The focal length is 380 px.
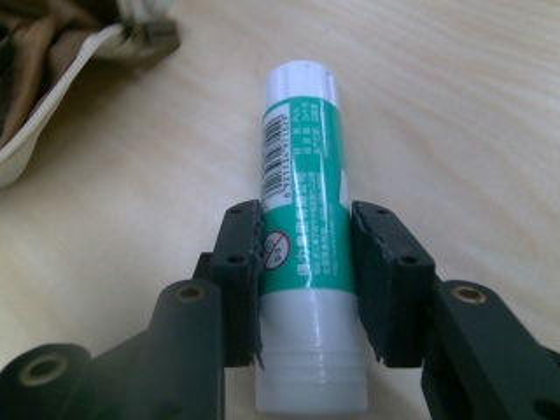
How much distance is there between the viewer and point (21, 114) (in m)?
0.11

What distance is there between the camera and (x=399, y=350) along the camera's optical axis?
75mm

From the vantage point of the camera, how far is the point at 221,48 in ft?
0.52

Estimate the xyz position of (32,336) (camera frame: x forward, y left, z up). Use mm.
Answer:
(112, 74, -38)

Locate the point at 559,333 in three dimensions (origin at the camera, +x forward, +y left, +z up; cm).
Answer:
(10.7, -7.8, -3.5)

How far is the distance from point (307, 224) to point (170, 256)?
53mm

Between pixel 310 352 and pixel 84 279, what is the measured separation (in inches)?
3.14

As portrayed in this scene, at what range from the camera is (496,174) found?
129 millimetres

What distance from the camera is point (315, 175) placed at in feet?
0.32

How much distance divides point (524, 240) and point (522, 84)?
0.211 feet

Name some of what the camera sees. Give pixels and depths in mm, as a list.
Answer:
- glue stick (305, 167): 97 mm

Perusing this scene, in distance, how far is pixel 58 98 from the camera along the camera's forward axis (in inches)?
4.42

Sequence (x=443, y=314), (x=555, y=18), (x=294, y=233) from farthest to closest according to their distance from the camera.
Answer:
(x=555, y=18) > (x=294, y=233) > (x=443, y=314)

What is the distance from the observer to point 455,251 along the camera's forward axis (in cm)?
11.8

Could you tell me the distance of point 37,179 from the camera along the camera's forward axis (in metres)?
0.14

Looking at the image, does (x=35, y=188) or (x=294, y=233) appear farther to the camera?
(x=35, y=188)

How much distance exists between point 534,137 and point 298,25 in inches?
4.00

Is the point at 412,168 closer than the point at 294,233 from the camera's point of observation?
No
